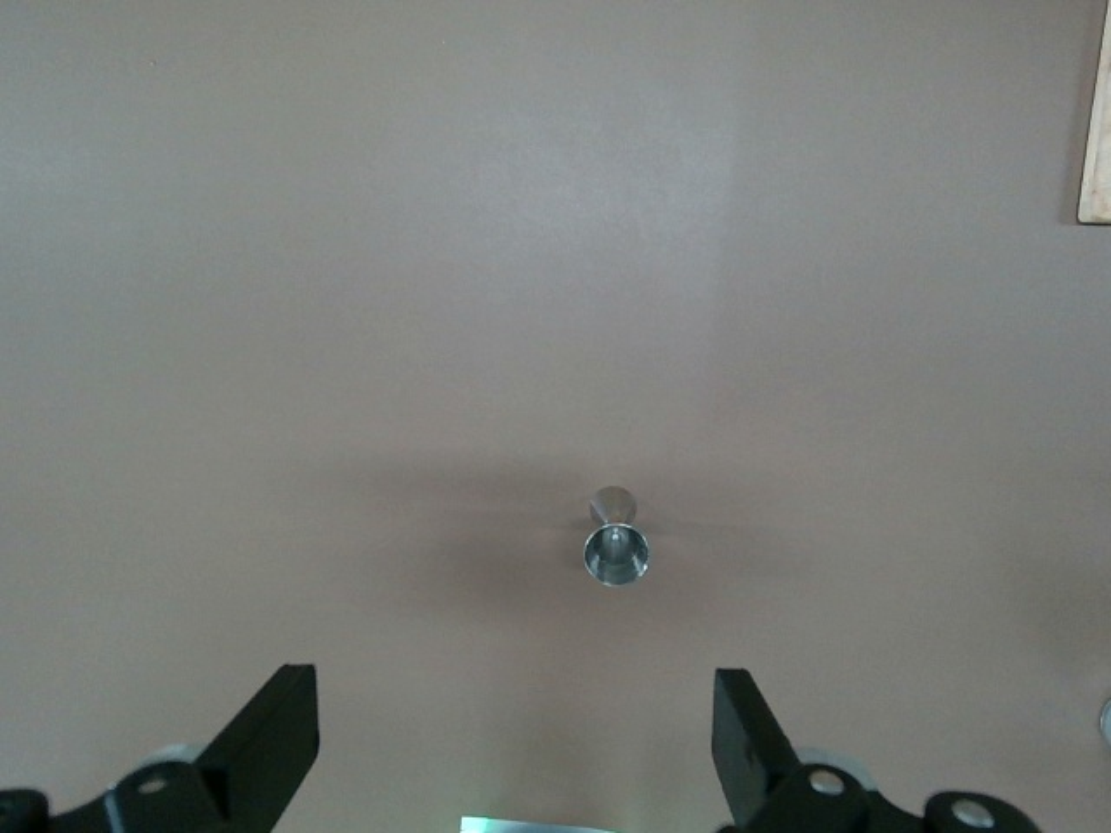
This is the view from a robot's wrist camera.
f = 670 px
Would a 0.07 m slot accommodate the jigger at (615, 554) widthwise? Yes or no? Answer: Yes.
